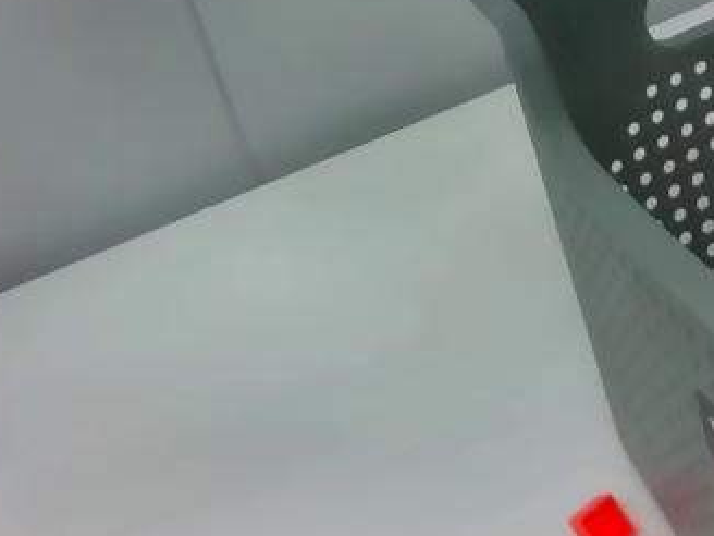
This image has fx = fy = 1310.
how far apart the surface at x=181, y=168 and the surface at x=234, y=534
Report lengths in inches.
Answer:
Around 12 in.
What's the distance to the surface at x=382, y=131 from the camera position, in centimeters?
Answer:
Estimated at 79 cm.
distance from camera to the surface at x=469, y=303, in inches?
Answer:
Approximately 24 in.
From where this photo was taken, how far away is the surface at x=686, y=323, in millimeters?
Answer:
316 mm from the camera.
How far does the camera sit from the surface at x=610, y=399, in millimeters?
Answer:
The depth is 454 mm.
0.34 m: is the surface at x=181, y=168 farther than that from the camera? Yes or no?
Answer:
Yes.
